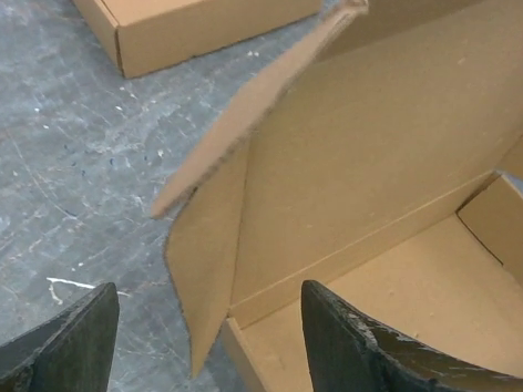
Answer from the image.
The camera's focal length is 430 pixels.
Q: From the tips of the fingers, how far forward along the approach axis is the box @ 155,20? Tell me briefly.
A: About 13.3 in, forward only.
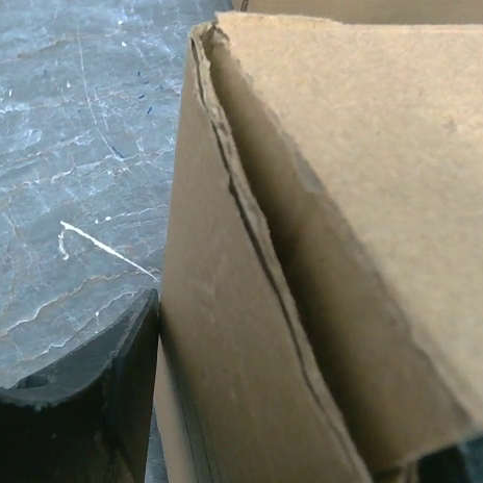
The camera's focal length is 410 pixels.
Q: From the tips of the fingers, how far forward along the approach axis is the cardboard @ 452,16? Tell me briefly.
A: About 11.7 in, forward only.
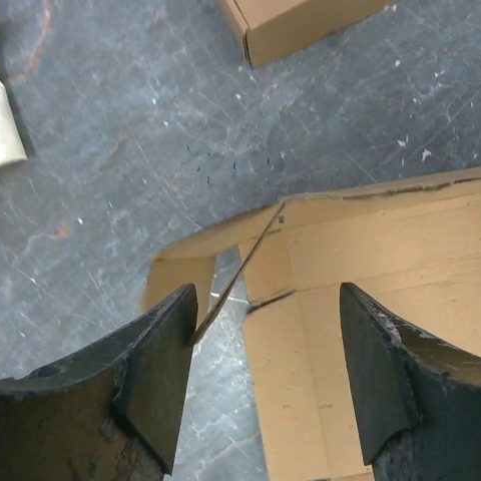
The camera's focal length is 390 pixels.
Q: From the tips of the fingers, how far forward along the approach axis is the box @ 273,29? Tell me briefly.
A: About 10.0 in, forward only.
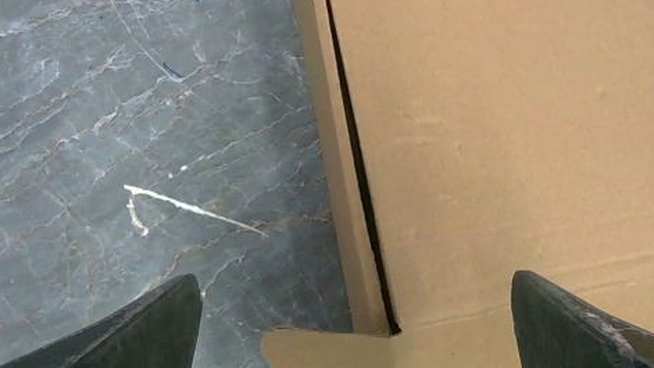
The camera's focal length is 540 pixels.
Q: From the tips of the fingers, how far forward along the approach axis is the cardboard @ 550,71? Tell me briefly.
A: About 4.1 in, forward only.
